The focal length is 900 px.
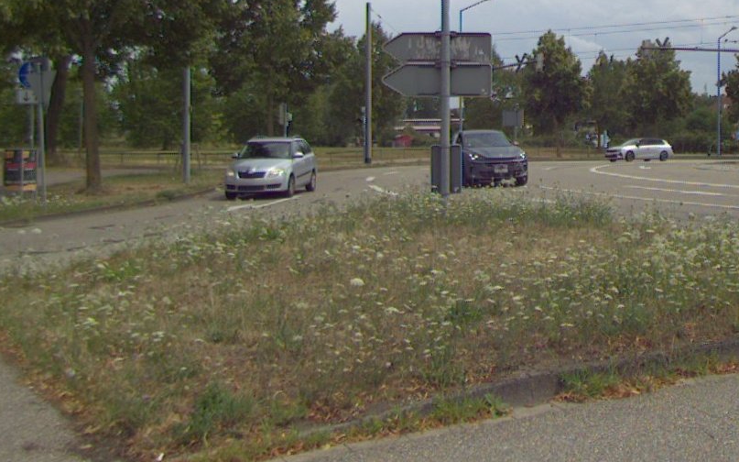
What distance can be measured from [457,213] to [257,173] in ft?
36.7

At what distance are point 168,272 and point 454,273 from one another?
8.76 feet

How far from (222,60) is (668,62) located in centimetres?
3924

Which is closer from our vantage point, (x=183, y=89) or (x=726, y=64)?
(x=183, y=89)

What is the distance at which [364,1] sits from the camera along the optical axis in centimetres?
4926

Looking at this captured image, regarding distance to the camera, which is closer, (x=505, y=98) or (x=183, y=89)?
(x=183, y=89)

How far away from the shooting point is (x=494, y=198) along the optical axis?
14.0 meters

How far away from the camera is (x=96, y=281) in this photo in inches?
342

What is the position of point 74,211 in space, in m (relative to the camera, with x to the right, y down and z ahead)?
(-5.61, -0.44, 18.70)

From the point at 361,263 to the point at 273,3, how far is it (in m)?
32.9

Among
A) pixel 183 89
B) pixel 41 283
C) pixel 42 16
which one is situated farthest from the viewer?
pixel 183 89

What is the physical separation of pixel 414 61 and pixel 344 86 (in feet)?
169

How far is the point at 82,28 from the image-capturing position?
79.6ft

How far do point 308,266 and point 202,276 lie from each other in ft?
3.46

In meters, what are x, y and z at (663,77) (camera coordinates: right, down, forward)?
(23.34, -11.59, 68.54)

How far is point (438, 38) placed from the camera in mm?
14007

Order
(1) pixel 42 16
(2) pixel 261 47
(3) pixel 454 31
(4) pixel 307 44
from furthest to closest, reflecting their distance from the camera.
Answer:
(4) pixel 307 44
(2) pixel 261 47
(1) pixel 42 16
(3) pixel 454 31

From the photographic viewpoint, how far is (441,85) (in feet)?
46.4

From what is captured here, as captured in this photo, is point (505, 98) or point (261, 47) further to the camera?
point (505, 98)

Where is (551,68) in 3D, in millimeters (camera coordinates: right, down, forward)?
(13390, -11450, 64558)

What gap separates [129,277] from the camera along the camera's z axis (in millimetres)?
8742

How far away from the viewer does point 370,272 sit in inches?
326

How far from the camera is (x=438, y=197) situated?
1433cm
